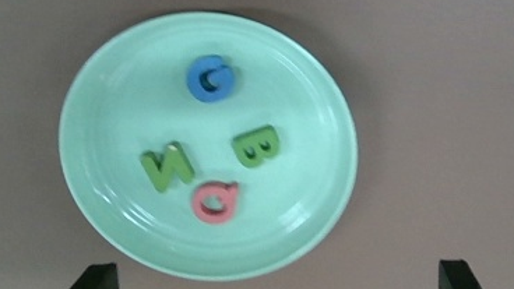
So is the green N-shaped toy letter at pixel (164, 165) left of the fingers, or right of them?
left

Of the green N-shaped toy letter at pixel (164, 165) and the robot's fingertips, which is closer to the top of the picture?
the green N-shaped toy letter at pixel (164, 165)

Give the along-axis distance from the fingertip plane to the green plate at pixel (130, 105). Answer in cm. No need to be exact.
21 centimetres

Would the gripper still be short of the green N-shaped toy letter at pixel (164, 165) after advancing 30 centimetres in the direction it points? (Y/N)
N

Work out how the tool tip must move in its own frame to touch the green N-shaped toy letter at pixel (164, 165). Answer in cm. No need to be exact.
left 9 centimetres, then down 3 centimetres, then forward 22 centimetres

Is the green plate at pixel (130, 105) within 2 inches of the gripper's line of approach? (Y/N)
N

